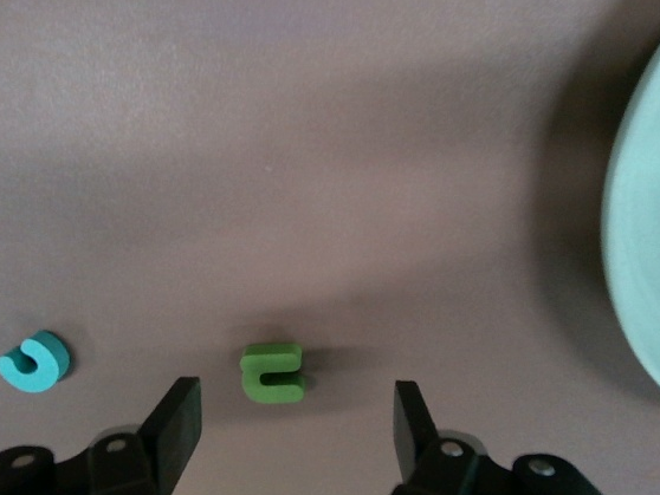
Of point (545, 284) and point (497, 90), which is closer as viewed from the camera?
point (497, 90)

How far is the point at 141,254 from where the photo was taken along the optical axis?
0.568 feet

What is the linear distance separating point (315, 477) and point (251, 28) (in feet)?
0.611

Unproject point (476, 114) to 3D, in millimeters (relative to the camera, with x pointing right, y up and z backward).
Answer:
(50, 46, -155)

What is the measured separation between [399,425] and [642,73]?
0.141 m

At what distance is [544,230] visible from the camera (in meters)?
0.169

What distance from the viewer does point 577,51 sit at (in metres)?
0.149

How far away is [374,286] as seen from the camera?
0.177 meters

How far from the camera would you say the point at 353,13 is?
14.5 cm

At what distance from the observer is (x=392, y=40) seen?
148 mm

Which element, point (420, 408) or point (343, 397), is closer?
point (420, 408)

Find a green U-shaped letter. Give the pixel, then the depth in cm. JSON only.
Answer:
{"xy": [271, 373], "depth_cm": 18.7}

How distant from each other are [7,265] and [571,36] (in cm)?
21.9

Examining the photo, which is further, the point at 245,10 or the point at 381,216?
the point at 381,216

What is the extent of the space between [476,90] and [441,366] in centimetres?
10.8

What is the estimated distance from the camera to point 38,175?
0.163 meters

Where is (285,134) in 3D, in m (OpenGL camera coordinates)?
(-0.015, 0.039, -0.158)

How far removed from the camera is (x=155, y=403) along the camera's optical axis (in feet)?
0.640
